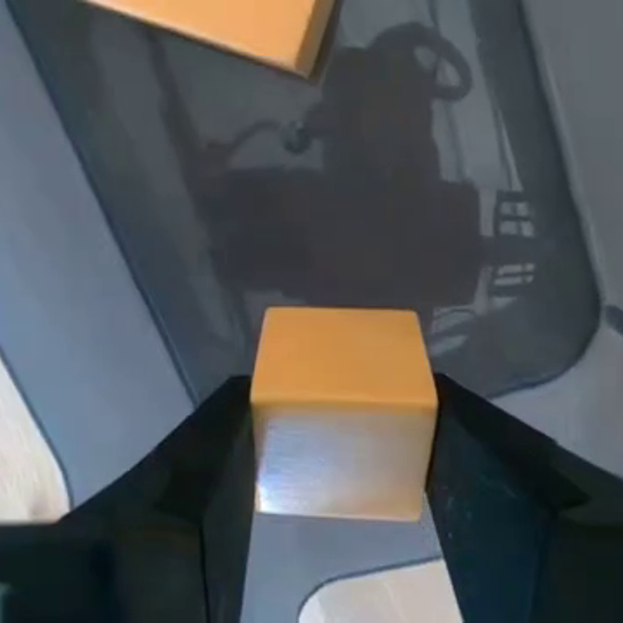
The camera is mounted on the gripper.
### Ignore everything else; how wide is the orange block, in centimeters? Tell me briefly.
About 2.9 cm.

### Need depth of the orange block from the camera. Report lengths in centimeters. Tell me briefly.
Depth: 9.1 cm.

